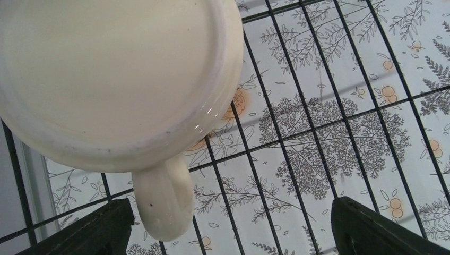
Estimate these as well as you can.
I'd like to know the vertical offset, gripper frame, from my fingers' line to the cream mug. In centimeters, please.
5.5 cm up

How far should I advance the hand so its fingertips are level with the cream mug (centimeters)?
1.6 cm

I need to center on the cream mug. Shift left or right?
Left

